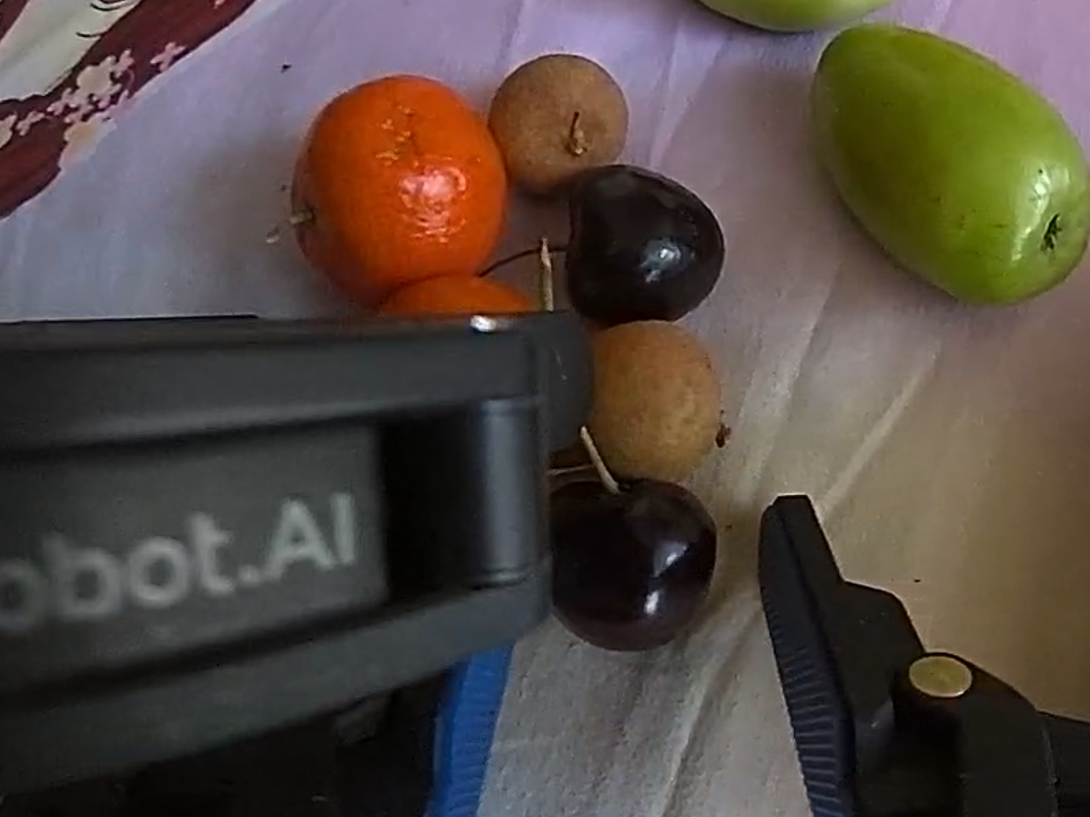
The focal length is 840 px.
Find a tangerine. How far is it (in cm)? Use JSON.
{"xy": [401, 173], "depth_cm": 12.7}
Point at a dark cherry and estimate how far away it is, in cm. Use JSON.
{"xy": [636, 550], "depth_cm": 11.2}
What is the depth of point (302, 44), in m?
0.184
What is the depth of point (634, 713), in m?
0.118
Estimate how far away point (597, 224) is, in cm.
13.6
